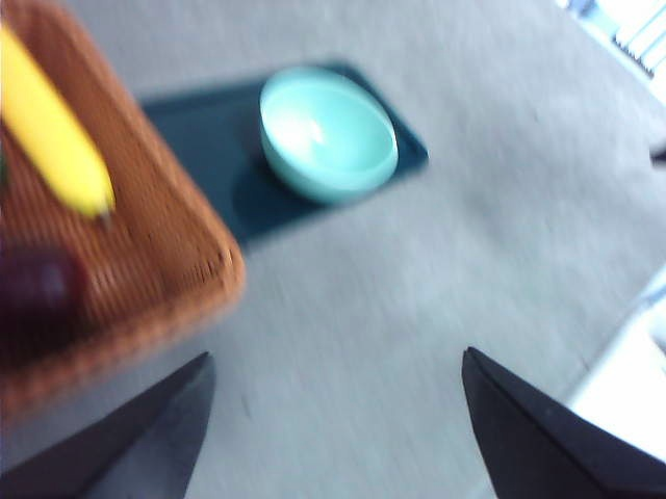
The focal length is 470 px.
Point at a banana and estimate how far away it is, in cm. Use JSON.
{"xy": [37, 116], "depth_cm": 30.7}
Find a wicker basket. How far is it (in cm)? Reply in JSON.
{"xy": [164, 267], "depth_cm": 32.5}
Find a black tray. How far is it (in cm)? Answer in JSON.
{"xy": [209, 125], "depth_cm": 42.2}
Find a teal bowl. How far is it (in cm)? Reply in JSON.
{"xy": [329, 146], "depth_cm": 45.6}
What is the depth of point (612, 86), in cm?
79.4
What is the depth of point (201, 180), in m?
0.387
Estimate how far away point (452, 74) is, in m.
0.625
